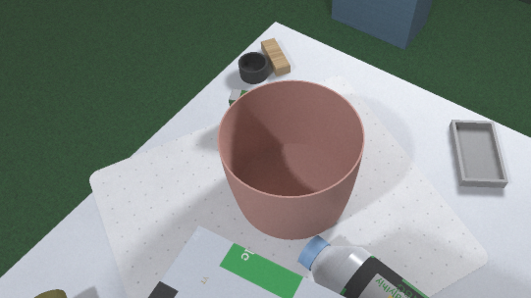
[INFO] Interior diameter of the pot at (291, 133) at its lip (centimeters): 12.7cm
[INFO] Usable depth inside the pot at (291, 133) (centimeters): 9.4cm
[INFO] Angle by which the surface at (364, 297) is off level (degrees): 24°
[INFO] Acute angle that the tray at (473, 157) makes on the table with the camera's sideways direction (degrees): 85°
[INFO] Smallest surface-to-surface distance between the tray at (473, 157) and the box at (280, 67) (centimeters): 20.5cm
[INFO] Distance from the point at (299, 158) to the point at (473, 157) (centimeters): 19.2cm
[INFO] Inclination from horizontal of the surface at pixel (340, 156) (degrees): 83°
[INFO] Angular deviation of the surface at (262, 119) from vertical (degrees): 3°
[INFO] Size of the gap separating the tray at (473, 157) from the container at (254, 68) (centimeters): 22.9cm
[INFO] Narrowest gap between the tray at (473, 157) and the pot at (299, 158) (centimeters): 11.7cm
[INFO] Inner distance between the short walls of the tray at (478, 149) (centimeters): 7.5cm
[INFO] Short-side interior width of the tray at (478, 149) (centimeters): 4.1cm
